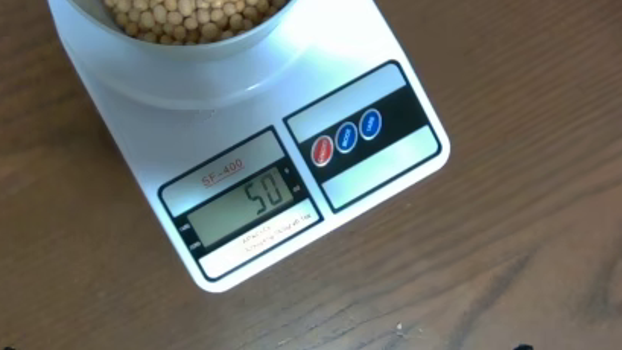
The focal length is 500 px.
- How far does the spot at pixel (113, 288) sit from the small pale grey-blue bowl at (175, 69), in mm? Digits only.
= 120
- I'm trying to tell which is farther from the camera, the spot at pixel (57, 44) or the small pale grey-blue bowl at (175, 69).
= spot at pixel (57, 44)
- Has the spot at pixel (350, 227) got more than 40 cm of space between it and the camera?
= Nope.
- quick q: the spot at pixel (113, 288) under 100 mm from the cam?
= Nope.
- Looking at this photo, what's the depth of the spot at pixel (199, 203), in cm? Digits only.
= 24.4
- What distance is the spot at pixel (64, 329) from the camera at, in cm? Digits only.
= 24.5
